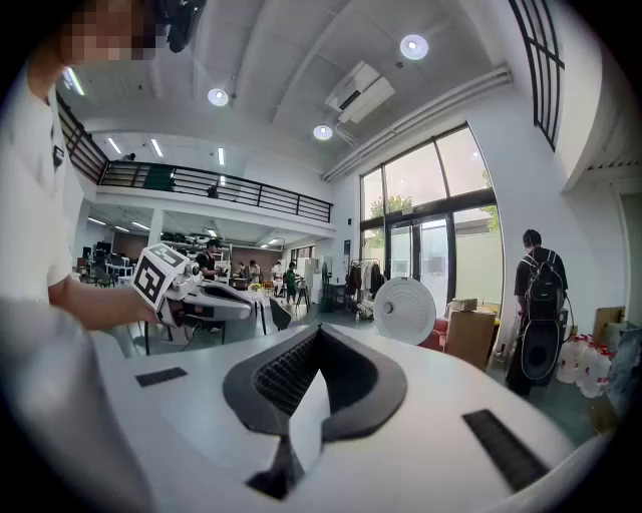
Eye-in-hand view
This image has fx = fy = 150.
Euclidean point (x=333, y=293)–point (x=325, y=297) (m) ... 0.29
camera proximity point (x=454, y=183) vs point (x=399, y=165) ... point (x=454, y=183)
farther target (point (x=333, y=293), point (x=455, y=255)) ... point (x=333, y=293)
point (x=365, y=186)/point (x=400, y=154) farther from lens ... point (x=365, y=186)
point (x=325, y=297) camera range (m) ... 4.71
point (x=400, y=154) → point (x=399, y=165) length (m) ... 0.34
